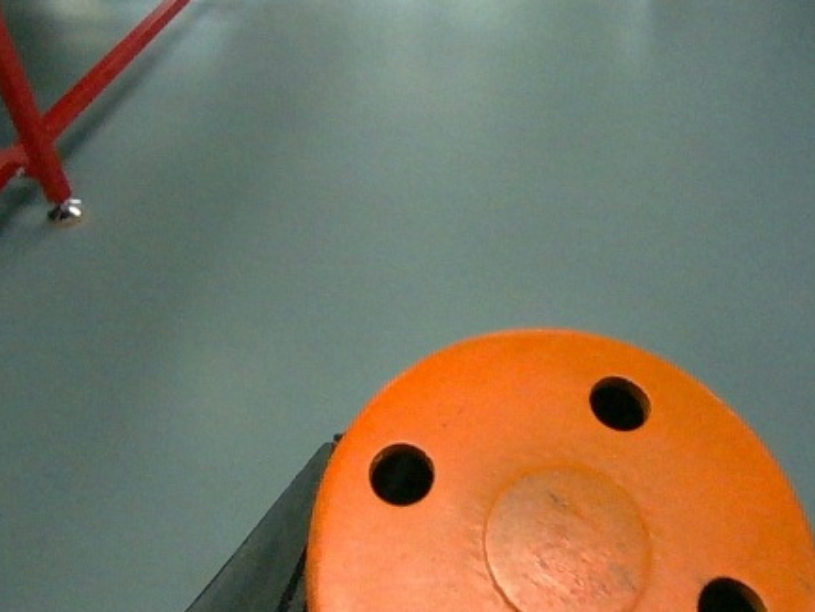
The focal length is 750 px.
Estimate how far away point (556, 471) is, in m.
0.067
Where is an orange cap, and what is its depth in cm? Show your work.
Position in the image: (569, 541)
Opposite edges: (313, 526), (808, 526)
Size in pixels = 808 - 313 = 495 px
Actual size ≈ 4.6 cm
Distance from the camera = focal length × actual size / size in pixels = 750 × 4.6 / 495 = 7.0 cm
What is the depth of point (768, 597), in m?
0.065
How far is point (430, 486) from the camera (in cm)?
6.9
